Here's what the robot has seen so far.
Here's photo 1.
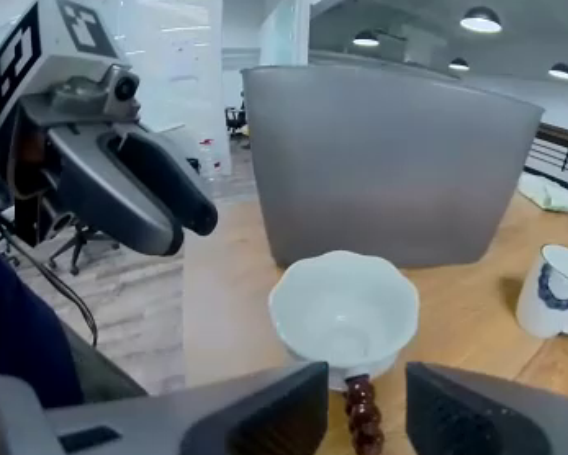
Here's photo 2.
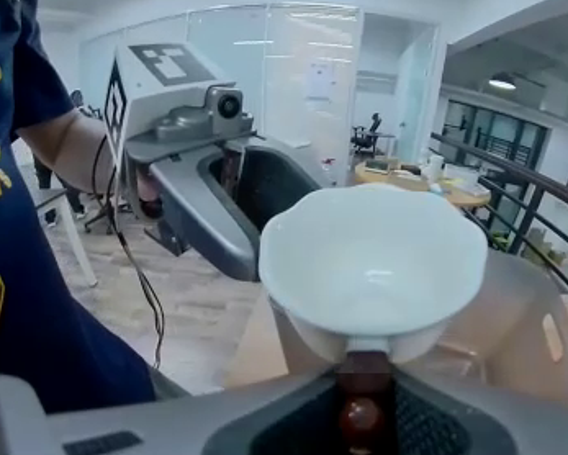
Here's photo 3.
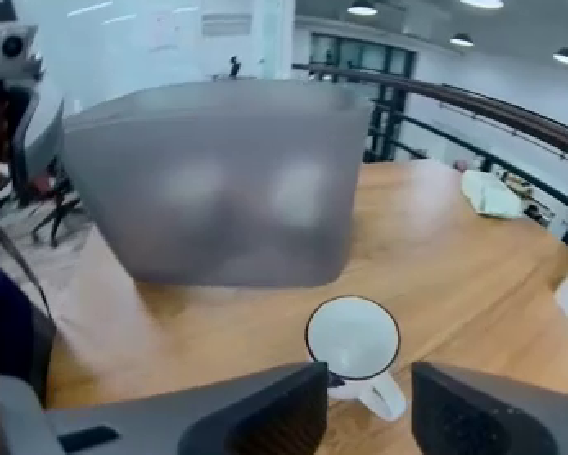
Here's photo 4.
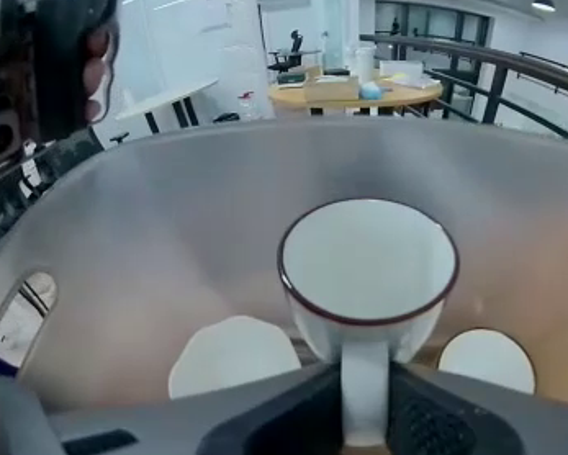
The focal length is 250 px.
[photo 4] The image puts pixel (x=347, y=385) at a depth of 3.4in.
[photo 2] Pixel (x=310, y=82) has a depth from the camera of 111.9in.
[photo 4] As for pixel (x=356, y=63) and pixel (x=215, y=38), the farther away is pixel (x=215, y=38).
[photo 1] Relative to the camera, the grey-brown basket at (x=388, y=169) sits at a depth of 9.3in.
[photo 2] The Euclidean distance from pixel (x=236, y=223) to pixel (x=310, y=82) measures 128.3in.
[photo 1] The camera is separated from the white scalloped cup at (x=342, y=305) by 7.8in.
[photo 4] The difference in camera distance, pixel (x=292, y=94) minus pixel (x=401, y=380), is 42.9in.
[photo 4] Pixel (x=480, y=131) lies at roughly 3.6in from the camera.
